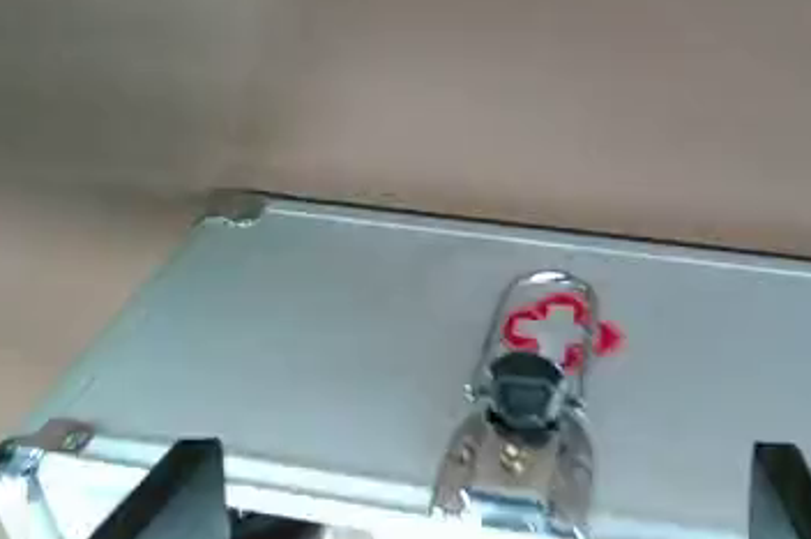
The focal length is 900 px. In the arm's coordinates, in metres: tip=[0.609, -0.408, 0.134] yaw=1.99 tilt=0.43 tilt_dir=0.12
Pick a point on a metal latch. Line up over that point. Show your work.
Metal latch: pixel (519, 459)
Going straight down, the gripper lands at: (579, 110)
Offset right in the picture ≈ 0.000 m
Offset up in the picture ≈ -0.032 m
Picture right, in the arm's axes = (cos(yaw), sin(yaw)) = (cos(1.99), sin(1.99)) = (-0.407, 0.913)
Picture up, in the arm's axes = (-sin(yaw), cos(yaw)) = (-0.913, -0.407)
Move = offset right × picture right + offset up × picture up = 0.000 × (-0.407, 0.913) + (-0.032) × (-0.913, -0.407) = (0.029, 0.013) m
New position = tip + move = (0.609, -0.408) + (0.029, 0.013) = (0.638, -0.395) m
Distance to move = √(0.029² + 0.013²) = 0.032 m
Already lined up (within 0.02 m)? 0.032 ≥ 0.02, so no
